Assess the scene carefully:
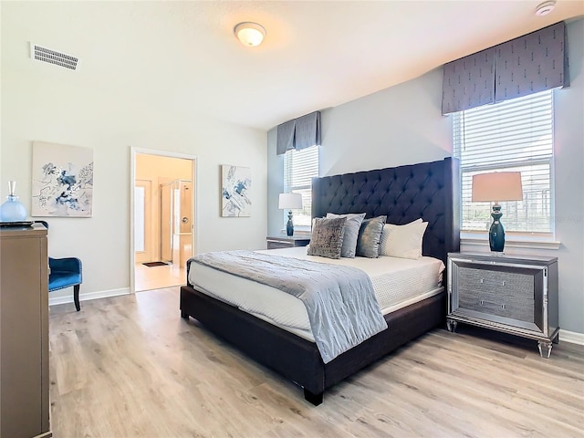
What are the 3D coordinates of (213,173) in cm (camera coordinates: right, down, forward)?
(-129, -75, 489)

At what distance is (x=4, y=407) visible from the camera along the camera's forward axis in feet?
3.99

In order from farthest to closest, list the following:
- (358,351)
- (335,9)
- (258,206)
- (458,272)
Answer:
(258,206)
(458,272)
(335,9)
(358,351)

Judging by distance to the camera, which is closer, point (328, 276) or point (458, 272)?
point (328, 276)

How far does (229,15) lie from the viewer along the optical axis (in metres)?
2.32

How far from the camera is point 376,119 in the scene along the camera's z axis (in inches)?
149

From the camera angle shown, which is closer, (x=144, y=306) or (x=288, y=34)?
(x=288, y=34)

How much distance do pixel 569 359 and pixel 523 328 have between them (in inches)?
13.0

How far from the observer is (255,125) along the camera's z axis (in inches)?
203

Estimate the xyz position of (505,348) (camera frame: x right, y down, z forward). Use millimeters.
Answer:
(1717, 1036, 2379)

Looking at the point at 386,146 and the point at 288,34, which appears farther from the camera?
the point at 386,146

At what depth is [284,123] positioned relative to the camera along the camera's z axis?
16.5 ft

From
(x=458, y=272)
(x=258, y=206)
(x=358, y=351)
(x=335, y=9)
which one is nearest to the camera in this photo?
(x=358, y=351)

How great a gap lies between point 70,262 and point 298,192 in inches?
127

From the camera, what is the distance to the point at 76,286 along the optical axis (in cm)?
330

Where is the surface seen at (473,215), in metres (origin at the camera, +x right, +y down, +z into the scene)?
(1.84, -0.03, 3.02)

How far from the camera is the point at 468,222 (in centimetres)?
305

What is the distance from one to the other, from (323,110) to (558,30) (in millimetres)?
2656

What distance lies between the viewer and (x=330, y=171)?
440 centimetres

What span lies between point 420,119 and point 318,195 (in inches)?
65.1

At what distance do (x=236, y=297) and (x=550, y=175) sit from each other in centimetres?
284

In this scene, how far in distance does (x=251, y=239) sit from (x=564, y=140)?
169 inches

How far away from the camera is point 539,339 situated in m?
2.22
